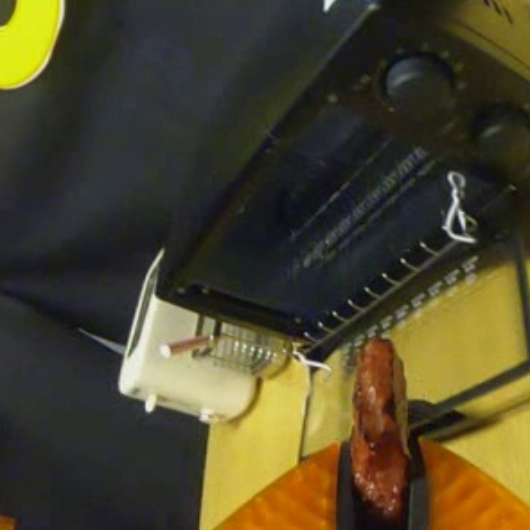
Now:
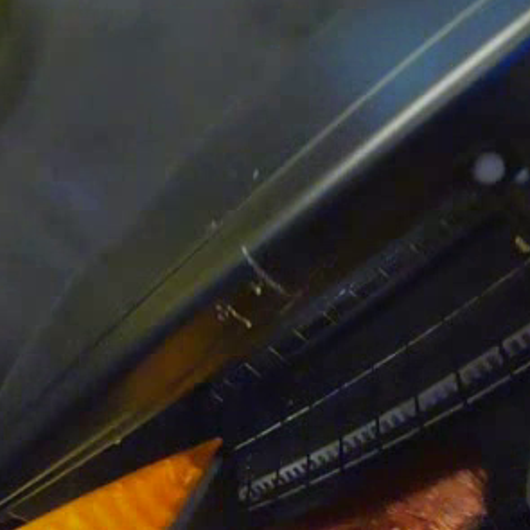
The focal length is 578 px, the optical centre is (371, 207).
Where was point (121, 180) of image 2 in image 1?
[209, 69]
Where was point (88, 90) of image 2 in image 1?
[170, 17]
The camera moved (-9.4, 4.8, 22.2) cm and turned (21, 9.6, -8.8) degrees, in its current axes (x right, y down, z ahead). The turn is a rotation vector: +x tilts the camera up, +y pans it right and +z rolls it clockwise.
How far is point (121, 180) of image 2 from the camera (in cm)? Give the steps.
Same point in image 1: (209, 69)
Lens distortion: too large to triangulate
Estimated depth ≈ 50.6 cm
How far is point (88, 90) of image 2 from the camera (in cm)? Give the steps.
Same point in image 1: (170, 17)
Lens distortion: too large to triangulate
Estimated depth ≈ 46.0 cm
